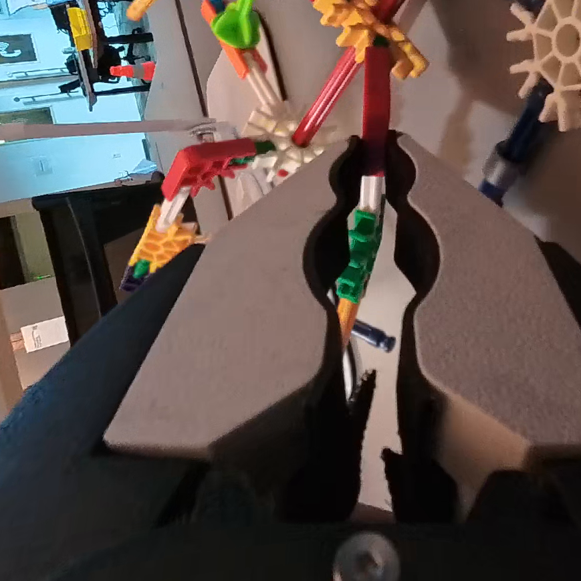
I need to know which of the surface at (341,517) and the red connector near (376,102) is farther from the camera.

surface at (341,517)

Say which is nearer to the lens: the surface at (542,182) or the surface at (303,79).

surface at (542,182)

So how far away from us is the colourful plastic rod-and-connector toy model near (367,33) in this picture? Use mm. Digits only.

129

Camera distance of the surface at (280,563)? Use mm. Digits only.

56

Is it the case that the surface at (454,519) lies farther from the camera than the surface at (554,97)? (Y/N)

Y.

